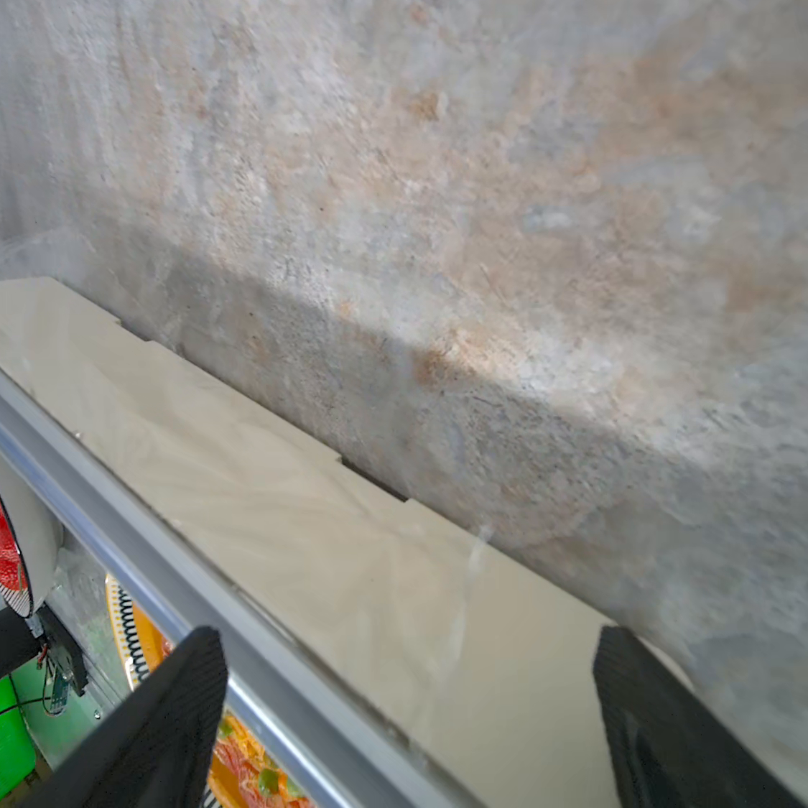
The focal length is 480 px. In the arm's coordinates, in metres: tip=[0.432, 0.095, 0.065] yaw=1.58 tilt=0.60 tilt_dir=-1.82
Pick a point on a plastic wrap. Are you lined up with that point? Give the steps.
Plastic wrap: pixel (499, 716)
Where the gripper would land if lowered straight down: (527, 514)
Offset right in the image ≈ 0.011 m (measured parallel to the ground, though from here the point appears left of the landing spot)
Offset up in the image ≈ -0.022 m
Image right, in the arm's axes = (cos(yaw), sin(yaw)) = (cos(1.58), sin(1.58)) = (-0.009, 1.000)
Image up, in the arm's axes = (-sin(yaw), cos(yaw)) = (-1.000, -0.009)
Move = offset right × image right + offset up × image up = 0.011 × (-0.009, 1.000) + (-0.022) × (-1.000, -0.009) = (0.022, 0.011) m
Goal = tip + move = (0.432, 0.095) + (0.022, 0.011) = (0.454, 0.106) m
Distance to move = √(0.022² + 0.011²) = 0.025 m
Lined up (within 0.02 m)? 0.025 ≥ 0.02, so no
